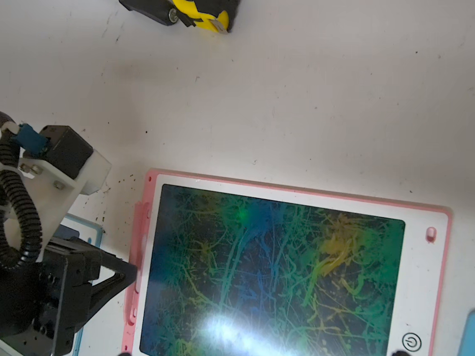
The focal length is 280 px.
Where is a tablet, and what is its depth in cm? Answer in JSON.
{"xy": [287, 286], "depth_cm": 24.4}
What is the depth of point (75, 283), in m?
0.20
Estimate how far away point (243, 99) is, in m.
0.27
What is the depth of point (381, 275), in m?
0.22
